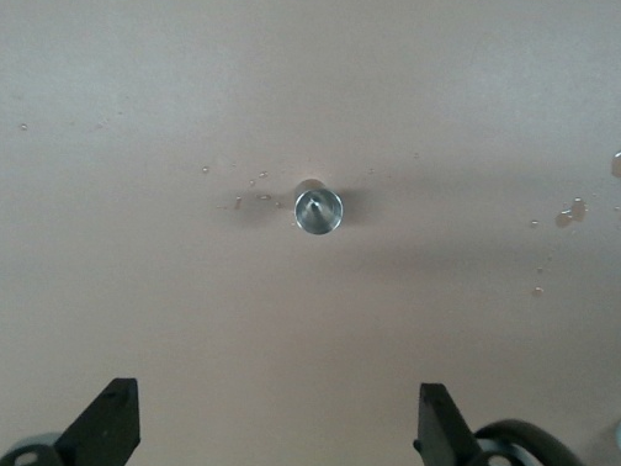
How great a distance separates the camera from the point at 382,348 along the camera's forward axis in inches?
25.18

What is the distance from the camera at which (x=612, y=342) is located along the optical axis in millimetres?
658

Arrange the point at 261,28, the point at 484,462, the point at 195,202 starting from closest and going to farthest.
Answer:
the point at 484,462 < the point at 261,28 < the point at 195,202

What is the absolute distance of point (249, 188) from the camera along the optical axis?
1.914ft

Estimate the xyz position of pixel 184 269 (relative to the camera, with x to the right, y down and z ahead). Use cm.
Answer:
(-15.9, 4.6, 60.0)

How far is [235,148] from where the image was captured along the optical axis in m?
0.572

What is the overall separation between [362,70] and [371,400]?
0.430 m

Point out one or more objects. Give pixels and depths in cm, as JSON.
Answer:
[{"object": "jigger", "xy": [317, 210], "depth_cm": 48.2}]

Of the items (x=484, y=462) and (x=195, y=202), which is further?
(x=195, y=202)

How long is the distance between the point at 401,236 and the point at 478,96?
194mm

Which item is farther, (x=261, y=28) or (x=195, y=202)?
(x=195, y=202)

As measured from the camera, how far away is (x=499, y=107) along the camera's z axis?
0.580 m

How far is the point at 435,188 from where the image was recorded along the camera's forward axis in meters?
0.597

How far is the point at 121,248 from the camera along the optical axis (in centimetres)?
59.0

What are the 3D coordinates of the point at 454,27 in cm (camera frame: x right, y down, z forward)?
(16.9, -24.2, 55.6)

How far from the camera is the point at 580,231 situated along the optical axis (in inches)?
24.44

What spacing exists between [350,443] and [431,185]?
14.63 inches

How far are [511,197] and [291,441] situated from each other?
1.445 ft
